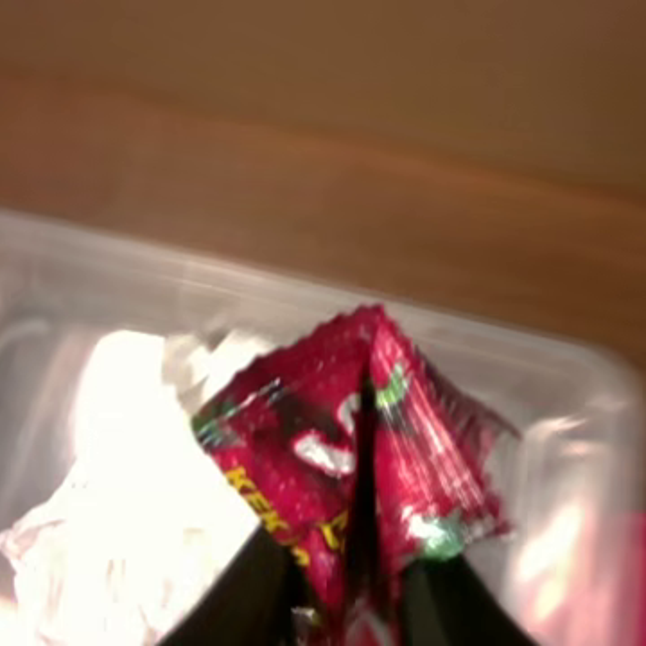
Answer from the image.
wrist-cam gripper alignment to the red shiny wrapper @ (345, 438): 0.0 inches to the left, then 1.1 inches up
the red shiny wrapper @ (345, 438) depth: 2.8 inches
